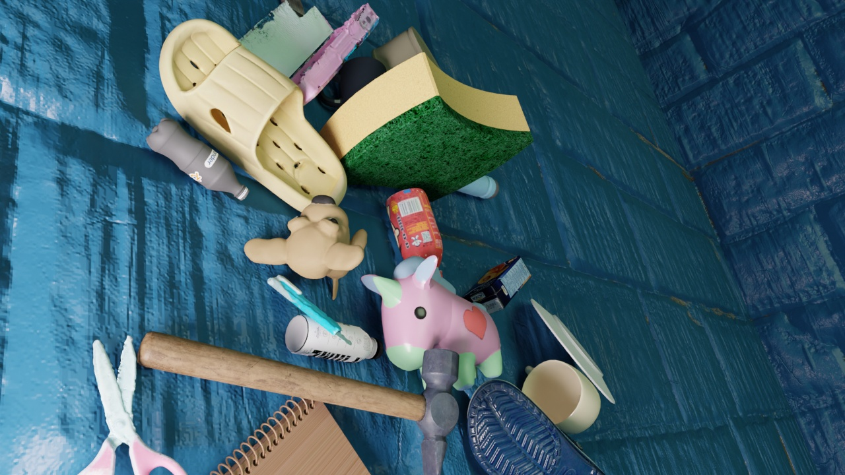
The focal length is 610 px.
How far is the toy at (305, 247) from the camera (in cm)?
66.9
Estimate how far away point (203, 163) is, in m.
0.60
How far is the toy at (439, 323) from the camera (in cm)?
76.4
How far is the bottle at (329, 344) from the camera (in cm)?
65.7
